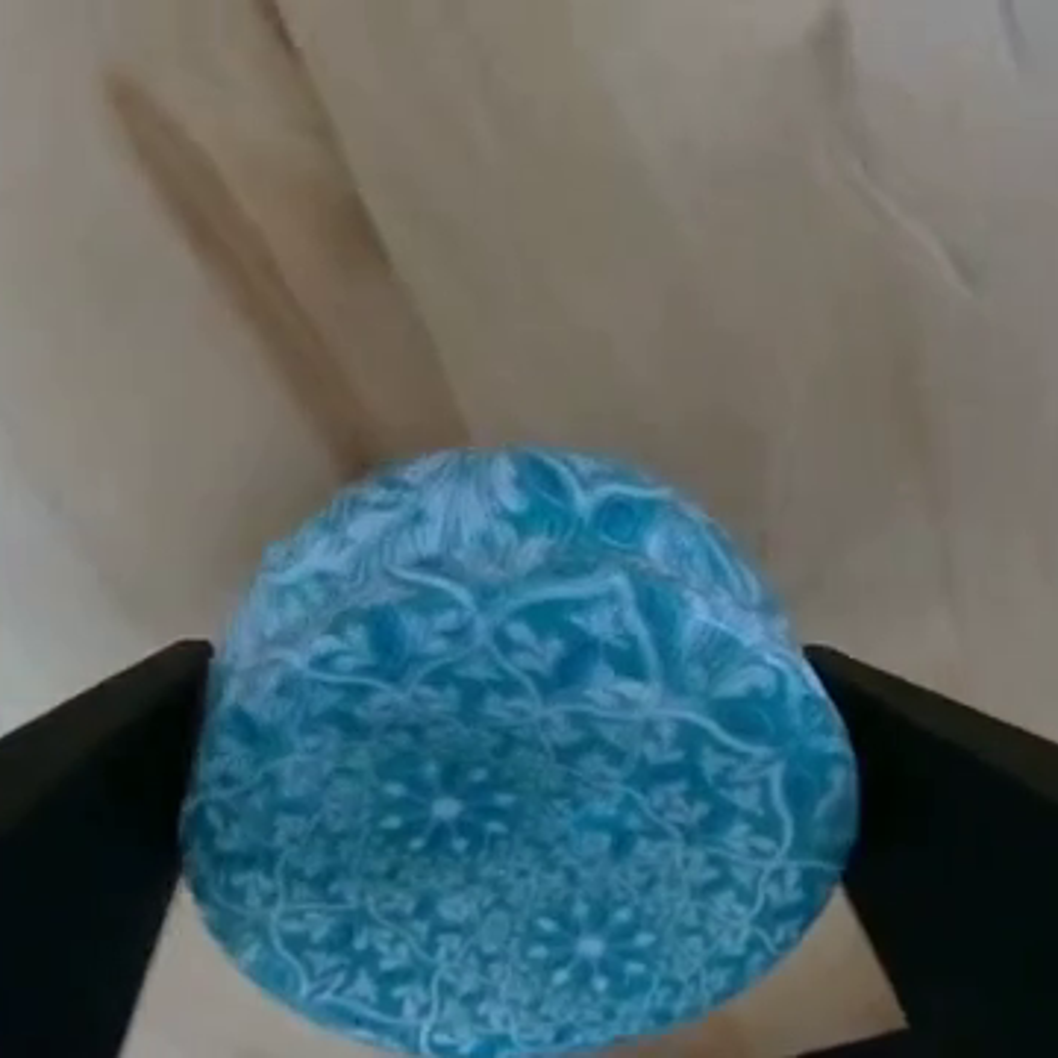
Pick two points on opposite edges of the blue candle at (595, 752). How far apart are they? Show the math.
Physical span ≈ 5.6 cm
Edges: (198, 752), (853, 752)
Span in the image = 853 − 198 = 655 px
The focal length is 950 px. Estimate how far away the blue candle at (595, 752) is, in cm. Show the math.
Depth = focal length × physical span / span in the image = 950 × 5.6 / 655 = 8.1 cm
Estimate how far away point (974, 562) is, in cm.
11.0
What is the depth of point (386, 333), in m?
0.096
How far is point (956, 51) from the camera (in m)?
0.083
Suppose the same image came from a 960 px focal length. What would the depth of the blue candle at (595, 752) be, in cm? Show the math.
Depth = focal length × physical span / span in the image = 960 × 5.6 / 655 = 8.2 cm
